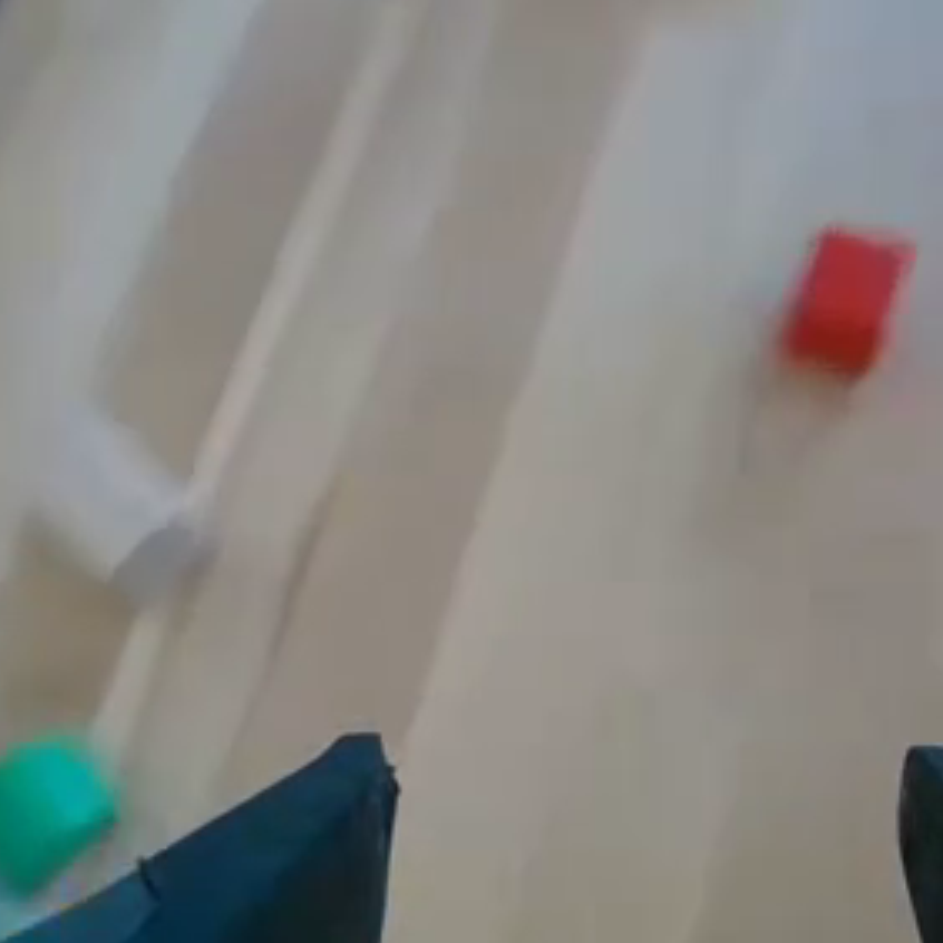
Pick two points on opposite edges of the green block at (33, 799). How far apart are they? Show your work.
True size ≈ 3.5 cm
Endpoints: (1, 756), (75, 855)
Size in the image = √((75 − 1)² + (855 − 756)²) = 124 px
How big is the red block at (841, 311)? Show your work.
True size ≈ 4.1 cm
Endpoints: (822, 366), (869, 237)
Size in the image = √((869 − 822)² + (366 − 237)²) = 137 px
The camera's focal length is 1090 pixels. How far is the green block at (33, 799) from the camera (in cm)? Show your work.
Depth = focal length × true size ÷ size in the image = 1090 × 3.5 ÷ 124 = 30.8 cm
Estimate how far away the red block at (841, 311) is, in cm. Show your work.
Depth = focal length × true size ÷ size in the image = 1090 × 4.1 ÷ 137 = 32.6 cm
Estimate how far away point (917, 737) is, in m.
0.31
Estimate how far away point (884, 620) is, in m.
0.32
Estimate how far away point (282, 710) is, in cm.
32.5
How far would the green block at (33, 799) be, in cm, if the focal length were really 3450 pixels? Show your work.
Depth = focal length × true size ÷ size in the image = 3450 × 3.5 ÷ 124 = 97.4 cm
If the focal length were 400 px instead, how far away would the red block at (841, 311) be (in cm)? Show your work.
Depth = focal length × true size ÷ size in the image = 400 × 4.1 ÷ 137 = 12.0 cm
